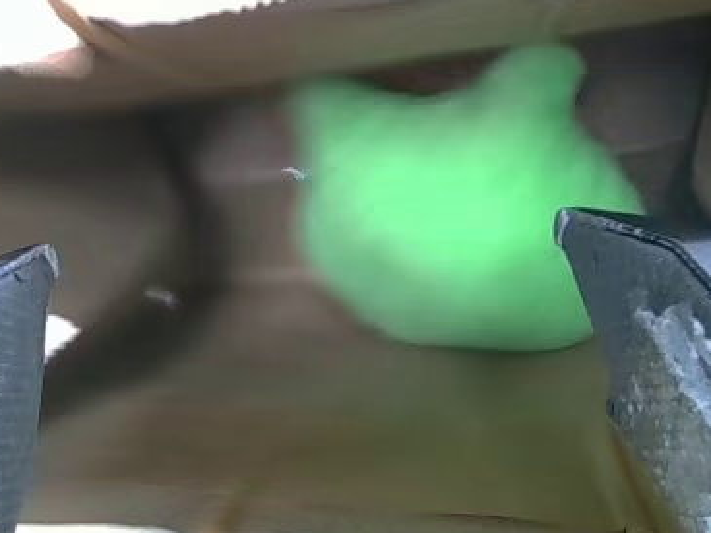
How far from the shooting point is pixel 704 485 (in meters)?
0.080

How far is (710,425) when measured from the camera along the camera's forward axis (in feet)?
0.256

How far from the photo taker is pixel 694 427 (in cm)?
8.0

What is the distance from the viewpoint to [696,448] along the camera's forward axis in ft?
0.264

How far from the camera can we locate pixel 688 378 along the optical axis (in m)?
0.081

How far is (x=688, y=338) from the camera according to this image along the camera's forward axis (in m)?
0.081

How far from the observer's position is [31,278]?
9.5cm

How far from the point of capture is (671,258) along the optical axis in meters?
0.084
